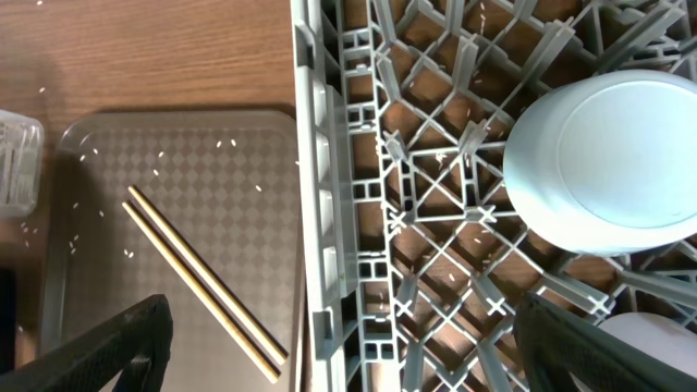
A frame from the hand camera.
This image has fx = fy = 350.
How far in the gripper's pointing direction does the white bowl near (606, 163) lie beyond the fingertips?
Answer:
10.9 centimetres.
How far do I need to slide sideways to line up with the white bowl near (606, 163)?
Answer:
Right: 14.1 centimetres.
